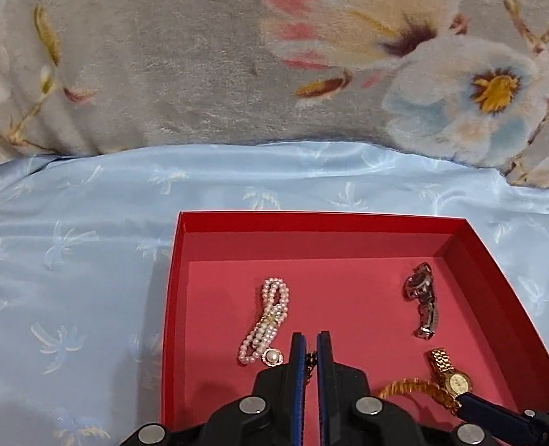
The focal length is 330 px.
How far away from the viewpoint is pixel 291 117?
0.337m

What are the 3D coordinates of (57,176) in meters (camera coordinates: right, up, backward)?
(-0.234, 0.056, -0.294)

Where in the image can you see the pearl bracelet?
[265, 321]

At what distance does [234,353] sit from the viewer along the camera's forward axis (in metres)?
0.195

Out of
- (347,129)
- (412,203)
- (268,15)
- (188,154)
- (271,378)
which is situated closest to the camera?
(271,378)

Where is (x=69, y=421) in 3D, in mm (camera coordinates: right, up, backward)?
(-130, -113, -142)

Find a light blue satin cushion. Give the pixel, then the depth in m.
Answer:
[44,294], 0.207 m

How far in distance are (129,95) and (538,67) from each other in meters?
0.443

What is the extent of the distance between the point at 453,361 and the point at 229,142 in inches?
12.20

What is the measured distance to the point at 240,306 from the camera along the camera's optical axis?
223 mm

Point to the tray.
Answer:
(183, 283)

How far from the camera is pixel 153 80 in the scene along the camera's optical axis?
11.44 inches

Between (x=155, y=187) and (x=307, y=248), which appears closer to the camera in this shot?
(x=307, y=248)

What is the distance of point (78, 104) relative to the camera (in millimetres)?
292

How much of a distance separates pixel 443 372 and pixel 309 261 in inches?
5.28

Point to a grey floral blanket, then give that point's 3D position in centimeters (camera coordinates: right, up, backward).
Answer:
(204,43), at (-6.8, 16.7, -26.8)

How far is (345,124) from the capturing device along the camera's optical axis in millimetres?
345

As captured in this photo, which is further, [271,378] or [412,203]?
[412,203]

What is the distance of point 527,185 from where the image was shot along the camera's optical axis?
15.56 inches

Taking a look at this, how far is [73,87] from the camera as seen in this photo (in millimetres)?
276

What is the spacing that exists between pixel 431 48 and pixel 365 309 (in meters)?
0.256
